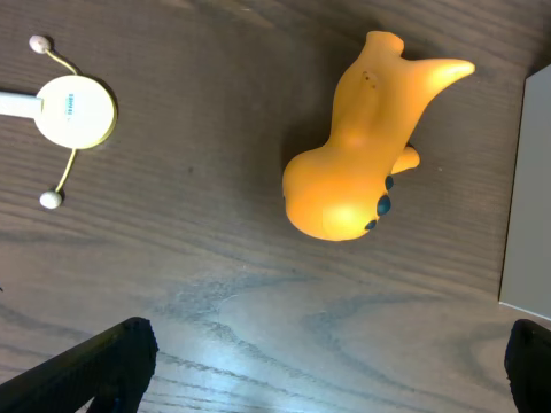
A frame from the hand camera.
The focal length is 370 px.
Only counting the approach direction, the orange toy at [336, 182] is forward of the fingertip plane by thirteen centimetres.
